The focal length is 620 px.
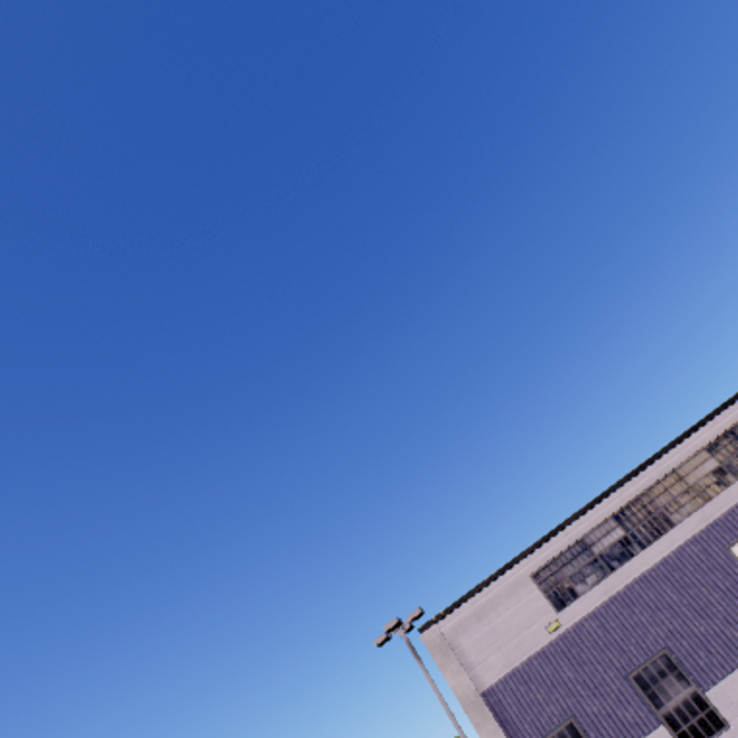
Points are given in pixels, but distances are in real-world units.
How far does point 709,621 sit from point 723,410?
6964 millimetres

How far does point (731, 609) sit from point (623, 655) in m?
3.49

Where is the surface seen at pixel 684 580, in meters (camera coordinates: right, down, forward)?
(9.85, 6.66, 18.65)

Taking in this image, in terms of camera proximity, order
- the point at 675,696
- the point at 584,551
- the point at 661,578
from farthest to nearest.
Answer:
the point at 584,551
the point at 661,578
the point at 675,696

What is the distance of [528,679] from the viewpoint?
18.9 meters

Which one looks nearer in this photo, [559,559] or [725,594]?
[725,594]

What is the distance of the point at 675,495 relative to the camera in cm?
2004

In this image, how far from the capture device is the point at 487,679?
19.3 meters

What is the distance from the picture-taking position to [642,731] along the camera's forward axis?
17.2 m

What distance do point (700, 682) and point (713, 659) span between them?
78 centimetres

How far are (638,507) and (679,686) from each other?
5.45 meters

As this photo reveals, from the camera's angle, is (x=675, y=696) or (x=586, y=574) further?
(x=586, y=574)

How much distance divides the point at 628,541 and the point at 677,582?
1831 mm

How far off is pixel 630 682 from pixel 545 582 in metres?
3.75

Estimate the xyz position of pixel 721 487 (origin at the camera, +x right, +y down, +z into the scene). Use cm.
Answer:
(1155, 397, 1968)

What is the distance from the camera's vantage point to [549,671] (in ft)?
61.6

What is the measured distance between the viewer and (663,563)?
62.6 feet

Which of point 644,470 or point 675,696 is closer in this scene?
point 675,696

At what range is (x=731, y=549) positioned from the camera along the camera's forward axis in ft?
61.0

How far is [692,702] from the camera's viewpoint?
1725cm

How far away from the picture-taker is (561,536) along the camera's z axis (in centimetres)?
2054

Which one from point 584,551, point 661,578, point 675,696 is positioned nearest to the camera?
point 675,696

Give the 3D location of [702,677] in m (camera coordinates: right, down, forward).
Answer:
(9.74, 9.06, 17.35)
